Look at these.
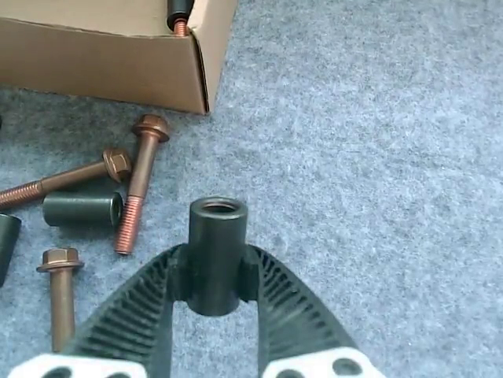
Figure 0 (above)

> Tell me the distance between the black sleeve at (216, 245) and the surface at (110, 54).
0.106 metres
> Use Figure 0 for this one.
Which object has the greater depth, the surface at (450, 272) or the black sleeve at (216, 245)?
The surface at (450, 272)
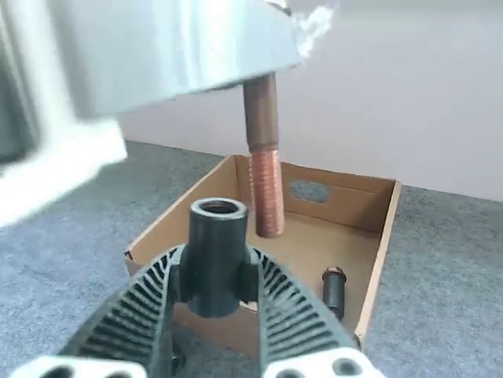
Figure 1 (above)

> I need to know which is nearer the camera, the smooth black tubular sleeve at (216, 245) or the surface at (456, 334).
The smooth black tubular sleeve at (216, 245)
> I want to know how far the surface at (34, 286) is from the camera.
0.361 metres
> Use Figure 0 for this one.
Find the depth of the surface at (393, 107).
0.211 metres
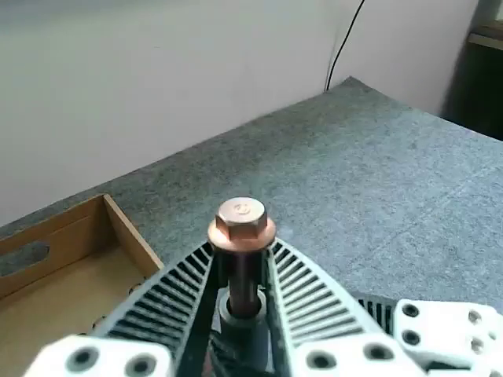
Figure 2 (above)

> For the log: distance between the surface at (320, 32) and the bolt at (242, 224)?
0.544 metres
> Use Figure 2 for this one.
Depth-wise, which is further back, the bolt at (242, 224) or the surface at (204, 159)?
The surface at (204, 159)
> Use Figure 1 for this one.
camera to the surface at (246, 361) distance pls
0.269 metres
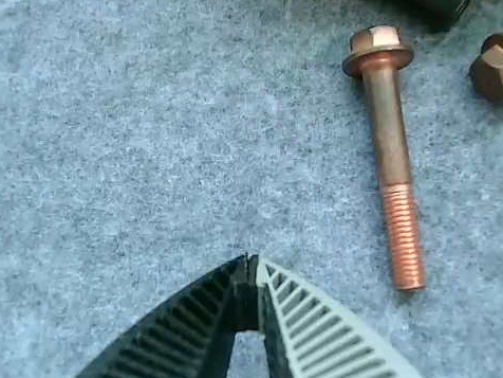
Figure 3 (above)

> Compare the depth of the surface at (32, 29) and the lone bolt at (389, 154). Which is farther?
The surface at (32, 29)
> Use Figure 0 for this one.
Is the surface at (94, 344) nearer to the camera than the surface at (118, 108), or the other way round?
The surface at (94, 344)
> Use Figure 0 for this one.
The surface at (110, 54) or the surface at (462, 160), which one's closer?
The surface at (110, 54)
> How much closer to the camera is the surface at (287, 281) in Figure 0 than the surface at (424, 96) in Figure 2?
0.837 metres
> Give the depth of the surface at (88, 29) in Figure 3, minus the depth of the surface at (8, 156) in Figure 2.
-0.209 metres
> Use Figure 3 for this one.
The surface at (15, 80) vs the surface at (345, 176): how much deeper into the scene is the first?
0.024 metres
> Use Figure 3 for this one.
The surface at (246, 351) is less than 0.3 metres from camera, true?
Yes
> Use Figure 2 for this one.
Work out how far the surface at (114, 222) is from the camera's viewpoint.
0.347 metres
